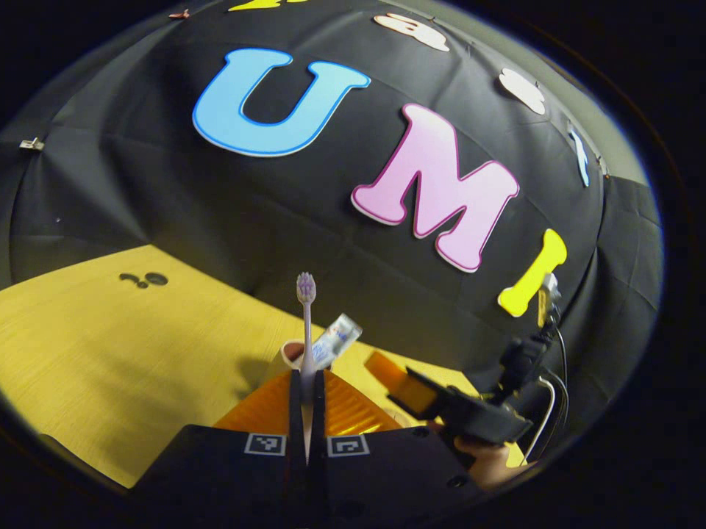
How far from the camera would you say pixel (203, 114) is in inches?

12.0

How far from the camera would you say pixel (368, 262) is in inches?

19.5

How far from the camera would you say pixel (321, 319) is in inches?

21.7

